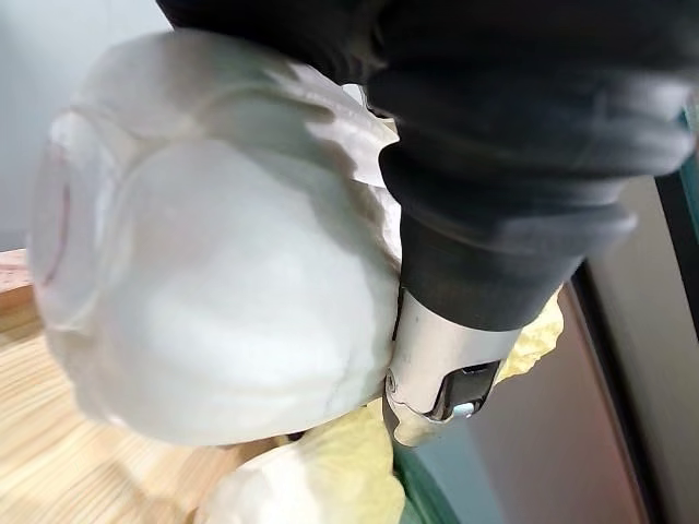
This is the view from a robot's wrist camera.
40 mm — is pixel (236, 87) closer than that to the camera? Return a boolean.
False

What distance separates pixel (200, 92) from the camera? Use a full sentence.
The range from the camera to pixel (200, 92) is 72 mm.

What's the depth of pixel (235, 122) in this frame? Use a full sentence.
Seen from the camera, pixel (235, 122) lies at a depth of 73 mm.

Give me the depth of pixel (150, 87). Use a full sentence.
The camera depth at pixel (150, 87) is 72 mm.

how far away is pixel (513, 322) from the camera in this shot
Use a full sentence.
Relative to the camera, pixel (513, 322) sits at a depth of 74 mm.

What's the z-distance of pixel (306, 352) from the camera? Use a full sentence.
The camera's distance to pixel (306, 352) comes out to 77 mm.

